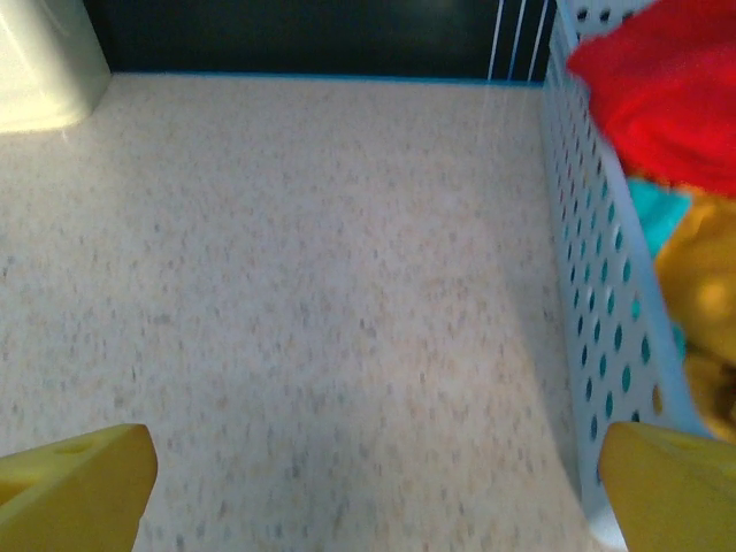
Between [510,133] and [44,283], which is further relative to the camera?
[510,133]

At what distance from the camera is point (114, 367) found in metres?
0.197

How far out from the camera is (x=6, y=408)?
0.184 meters

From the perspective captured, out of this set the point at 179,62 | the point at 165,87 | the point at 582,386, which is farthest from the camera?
the point at 179,62

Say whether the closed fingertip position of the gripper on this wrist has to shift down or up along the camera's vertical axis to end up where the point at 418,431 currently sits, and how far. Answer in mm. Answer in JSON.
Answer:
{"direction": "down", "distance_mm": 24}

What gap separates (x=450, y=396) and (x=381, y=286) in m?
0.067

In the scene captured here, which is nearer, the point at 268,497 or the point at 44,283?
the point at 268,497

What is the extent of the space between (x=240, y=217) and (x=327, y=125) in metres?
0.120

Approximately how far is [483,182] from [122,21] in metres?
0.390

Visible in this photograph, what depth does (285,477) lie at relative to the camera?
0.534 ft

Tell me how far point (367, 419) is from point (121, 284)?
148 millimetres

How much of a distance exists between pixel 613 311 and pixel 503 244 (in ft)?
0.368

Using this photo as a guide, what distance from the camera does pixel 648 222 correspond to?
0.510 ft

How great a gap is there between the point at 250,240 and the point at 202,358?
7.9cm

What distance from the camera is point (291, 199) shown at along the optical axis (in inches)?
11.03

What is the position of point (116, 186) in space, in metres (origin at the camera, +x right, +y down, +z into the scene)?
(-0.167, -0.062, 0.294)

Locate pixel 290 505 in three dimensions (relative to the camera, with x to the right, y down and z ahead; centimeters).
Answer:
(-2.8, 7.8, 15.6)

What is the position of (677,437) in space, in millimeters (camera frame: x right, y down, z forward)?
(57, 29, 82)

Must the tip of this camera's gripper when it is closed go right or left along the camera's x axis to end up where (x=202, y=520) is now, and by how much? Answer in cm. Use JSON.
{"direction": "left", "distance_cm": 5.9}

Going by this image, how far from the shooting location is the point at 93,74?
378 mm

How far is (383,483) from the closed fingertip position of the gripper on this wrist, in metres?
0.078

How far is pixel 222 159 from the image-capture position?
31.6 cm

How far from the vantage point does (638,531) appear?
0.082 m

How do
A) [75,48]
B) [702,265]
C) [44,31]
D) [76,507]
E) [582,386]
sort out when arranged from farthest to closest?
[75,48]
[44,31]
[582,386]
[702,265]
[76,507]

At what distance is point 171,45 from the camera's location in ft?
1.445

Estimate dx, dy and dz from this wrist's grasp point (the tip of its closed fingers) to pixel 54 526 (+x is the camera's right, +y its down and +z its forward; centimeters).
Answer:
(-4.8, 0.2, -2.7)

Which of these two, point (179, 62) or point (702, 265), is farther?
point (179, 62)
